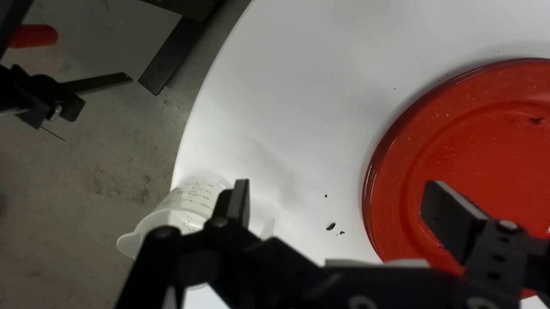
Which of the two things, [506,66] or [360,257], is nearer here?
[506,66]

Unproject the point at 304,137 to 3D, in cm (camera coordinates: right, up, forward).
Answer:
(2.9, 1.8, 32.4)

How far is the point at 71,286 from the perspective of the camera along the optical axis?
4.413 ft

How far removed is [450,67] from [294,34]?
15.1 cm

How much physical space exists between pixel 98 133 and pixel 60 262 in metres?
0.612

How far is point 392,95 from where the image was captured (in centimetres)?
30.9

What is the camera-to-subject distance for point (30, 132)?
44.19 inches

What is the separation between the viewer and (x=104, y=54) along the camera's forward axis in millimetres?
1033

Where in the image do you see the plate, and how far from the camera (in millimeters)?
[494,150], 312 millimeters

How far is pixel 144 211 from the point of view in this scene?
123.6 centimetres

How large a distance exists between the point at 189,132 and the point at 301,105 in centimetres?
11.8

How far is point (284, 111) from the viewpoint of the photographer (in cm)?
31.5

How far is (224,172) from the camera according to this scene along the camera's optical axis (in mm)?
338

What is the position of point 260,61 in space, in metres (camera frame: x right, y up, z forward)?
(-0.014, 0.089, 0.299)

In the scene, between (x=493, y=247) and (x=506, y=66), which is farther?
(x=506, y=66)

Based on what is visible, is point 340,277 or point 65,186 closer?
point 340,277

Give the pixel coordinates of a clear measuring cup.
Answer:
[189, 201]

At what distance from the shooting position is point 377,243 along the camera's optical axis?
32.4 centimetres

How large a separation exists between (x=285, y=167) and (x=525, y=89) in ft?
0.757
